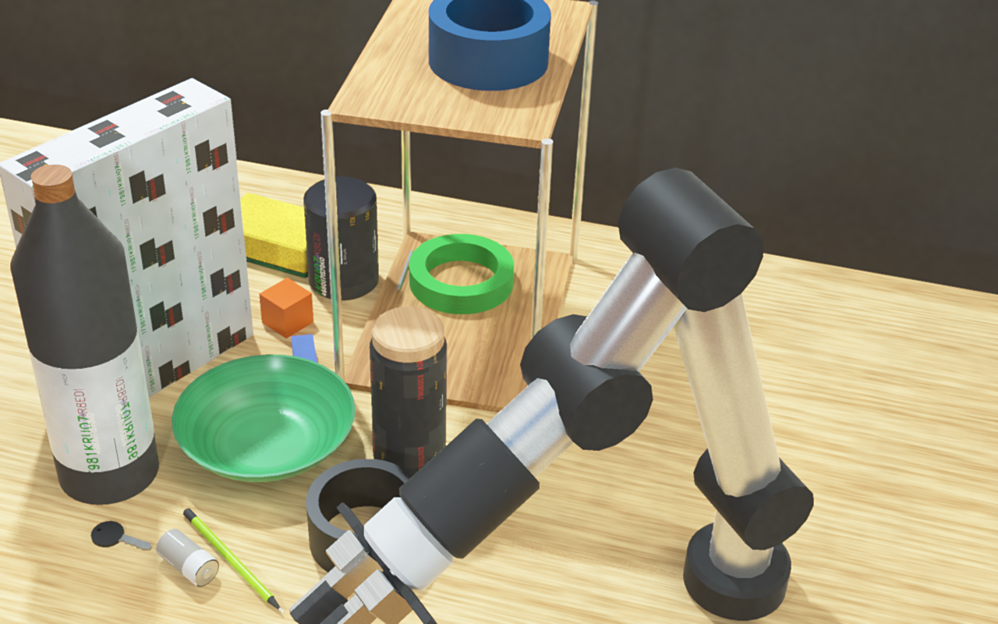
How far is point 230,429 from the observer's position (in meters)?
1.30

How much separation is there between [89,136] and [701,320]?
0.57 metres

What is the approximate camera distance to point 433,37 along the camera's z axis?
3.965 ft

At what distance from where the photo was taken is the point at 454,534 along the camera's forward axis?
93.6 cm

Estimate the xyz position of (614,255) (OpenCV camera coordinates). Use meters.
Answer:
(0.126, -0.062, 1.541)

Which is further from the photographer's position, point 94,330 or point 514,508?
point 94,330

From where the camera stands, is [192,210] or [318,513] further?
[192,210]

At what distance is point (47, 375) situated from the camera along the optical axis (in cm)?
114.1

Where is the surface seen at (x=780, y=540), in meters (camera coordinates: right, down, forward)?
(0.221, 0.178, 1.104)

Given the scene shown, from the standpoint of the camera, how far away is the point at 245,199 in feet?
5.04

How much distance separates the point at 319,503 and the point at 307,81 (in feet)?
2.38

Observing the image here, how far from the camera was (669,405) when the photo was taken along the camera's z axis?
1.35 meters

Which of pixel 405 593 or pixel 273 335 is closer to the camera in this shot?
pixel 405 593

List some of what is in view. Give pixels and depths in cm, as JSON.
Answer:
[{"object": "pen", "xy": [231, 558], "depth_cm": 117.2}, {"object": "jar", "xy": [408, 387], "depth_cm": 118.8}]

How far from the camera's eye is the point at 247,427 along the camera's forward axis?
130.3 centimetres

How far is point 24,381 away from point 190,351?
16.1 cm

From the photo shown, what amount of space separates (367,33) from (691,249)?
3.005 feet

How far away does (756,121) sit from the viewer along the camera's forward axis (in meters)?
1.62
